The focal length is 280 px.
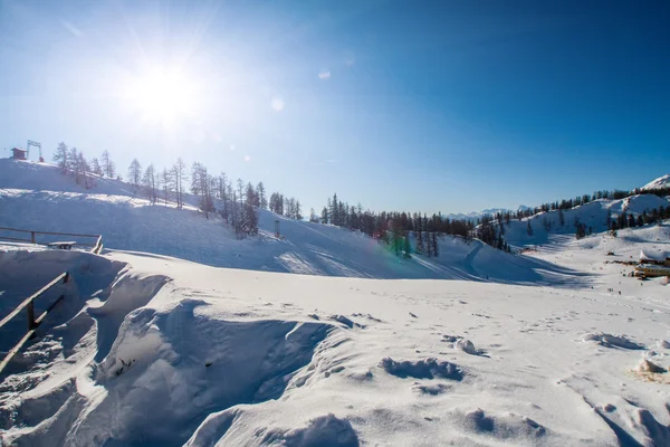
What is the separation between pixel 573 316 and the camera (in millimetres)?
9336

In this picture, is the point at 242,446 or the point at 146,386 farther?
the point at 146,386

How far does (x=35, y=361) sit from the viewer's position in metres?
6.81

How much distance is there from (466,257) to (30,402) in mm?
75314

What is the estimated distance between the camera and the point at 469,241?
7950 centimetres

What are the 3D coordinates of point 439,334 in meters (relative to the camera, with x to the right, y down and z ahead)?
(2.10, 2.24, 5.65)

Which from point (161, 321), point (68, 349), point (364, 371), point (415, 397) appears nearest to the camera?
point (415, 397)

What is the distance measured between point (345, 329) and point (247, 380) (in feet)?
6.19

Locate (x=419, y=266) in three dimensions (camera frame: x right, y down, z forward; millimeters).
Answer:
(16383, 8354, 54594)

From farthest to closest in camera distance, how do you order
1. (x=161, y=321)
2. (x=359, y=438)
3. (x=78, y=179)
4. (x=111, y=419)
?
(x=78, y=179), (x=161, y=321), (x=111, y=419), (x=359, y=438)

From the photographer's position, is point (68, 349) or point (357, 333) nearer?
point (357, 333)

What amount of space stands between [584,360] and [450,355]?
2348 millimetres

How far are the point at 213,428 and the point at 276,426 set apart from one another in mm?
999

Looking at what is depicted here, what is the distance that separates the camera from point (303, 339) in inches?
194

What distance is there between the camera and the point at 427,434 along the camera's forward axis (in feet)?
8.01

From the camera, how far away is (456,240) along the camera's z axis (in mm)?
79438

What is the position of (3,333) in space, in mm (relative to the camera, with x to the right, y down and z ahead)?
(-9166, 3045, 7777)

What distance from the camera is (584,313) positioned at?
1029 centimetres

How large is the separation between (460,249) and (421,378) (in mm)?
79103

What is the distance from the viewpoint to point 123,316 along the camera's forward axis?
782 cm

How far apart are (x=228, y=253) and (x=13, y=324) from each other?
30078 mm

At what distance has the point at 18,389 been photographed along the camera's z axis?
5883mm
